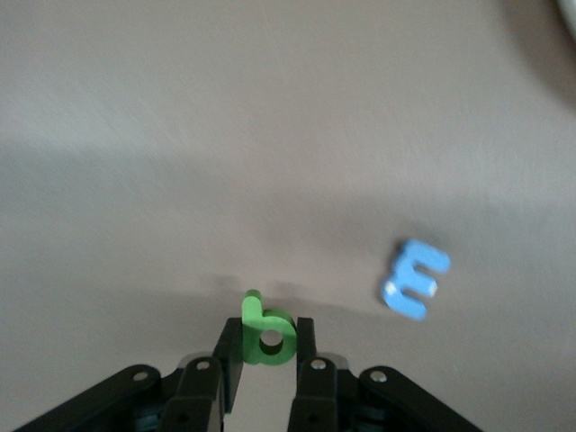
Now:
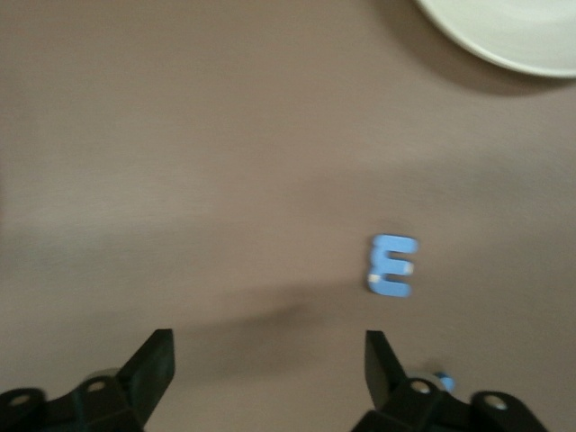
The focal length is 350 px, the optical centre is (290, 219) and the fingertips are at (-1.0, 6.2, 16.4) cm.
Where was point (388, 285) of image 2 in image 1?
[402, 300]
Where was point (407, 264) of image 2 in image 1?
[431, 283]
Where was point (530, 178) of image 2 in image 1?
out of view
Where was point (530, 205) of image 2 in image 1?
out of view
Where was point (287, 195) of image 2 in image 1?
[322, 164]
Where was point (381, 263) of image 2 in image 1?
[403, 273]
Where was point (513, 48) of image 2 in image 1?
out of view
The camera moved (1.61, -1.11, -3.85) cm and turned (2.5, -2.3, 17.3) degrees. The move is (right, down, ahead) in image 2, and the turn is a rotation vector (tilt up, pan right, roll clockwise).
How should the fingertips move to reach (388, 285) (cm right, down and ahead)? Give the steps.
In image 1: (402, 300)
Lens distortion: small
With the camera's turn undone = (402, 300) rotated by (-2.5, 2.3, -17.3) degrees = (441, 277)
Shift in x = 441 - 388 = 53 px
Pixels from centre = 441 - 290 = 151 px
Depth = (focal length * move right - pixels from centre * move ahead) / shift = (350 * 1.61 - 151 * (-3.85)) / 53 = (563.5 - (-581.35)) / 53 = 1144.85 / 53 = 21.6 cm
Right of the camera = (x - centre x) * depth / focal length = (388 - 290) * 21.6 / 350 = 6.0 cm
Down from the camera = (y - centre y) * depth / focal length = (285 - 219) * 21.6 / 350 = 4.1 cm
Offset = (right, down, depth) - fingertips = (6.0, 4.1, 21.6) - (-1.0, 6.2, 16.4) = (7.0, -2.1, 5.2) cm
Would the fingertips close on that exact spot? no
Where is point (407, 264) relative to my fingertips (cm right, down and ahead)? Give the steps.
In image 1: (431, 283)
Lens distortion: small
With the camera's turn undone = (431, 283) rotated by (-2.5, 2.3, -17.3) degrees = (464, 252)
Shift in x = 464 - 407 = 57 px
Pixels from centre = 464 - 290 = 174 px
Depth = (focal length * move right - pixels from centre * move ahead) / shift = (350 * 1.61 - 174 * (-3.85)) / 57 = (563.5 - (-669.9)) / 57 = 1233.4 / 57 = 21.6 cm
Right of the camera = (x - centre x) * depth / focal length = (407 - 290) * 21.6 / 350 = 7.2 cm
Down from the camera = (y - centre y) * depth / focal length = (264 - 219) * 21.6 / 350 = 2.8 cm
Offset = (right, down, depth) - fingertips = (7.2, 2.8, 21.6) - (-1.0, 6.2, 16.4) = (8.2, -3.4, 5.2) cm
Would the fingertips close on that exact spot? no
